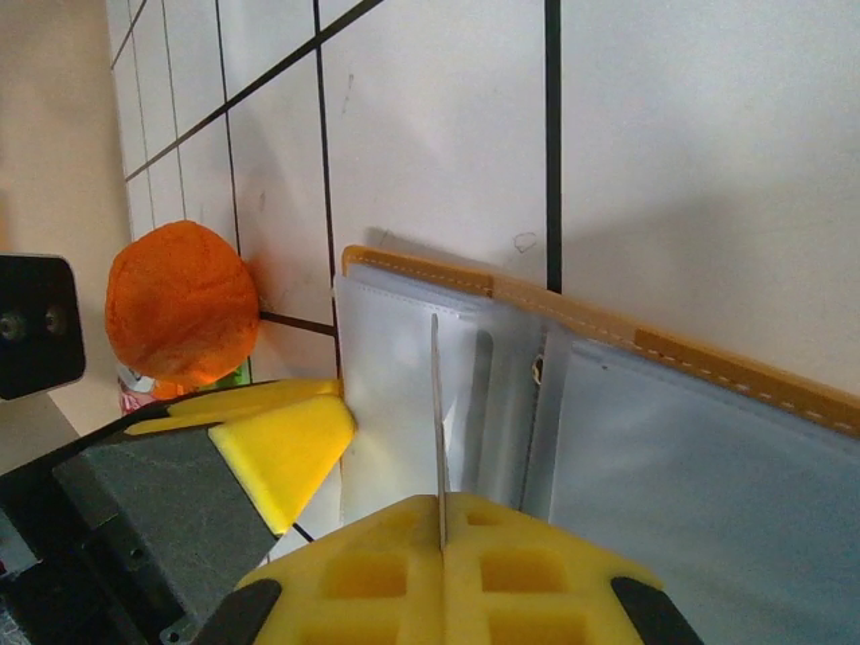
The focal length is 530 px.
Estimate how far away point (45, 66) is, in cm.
51.5
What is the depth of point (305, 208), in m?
0.201
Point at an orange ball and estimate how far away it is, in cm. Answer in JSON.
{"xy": [180, 308], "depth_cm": 20.8}
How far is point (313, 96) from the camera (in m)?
0.186
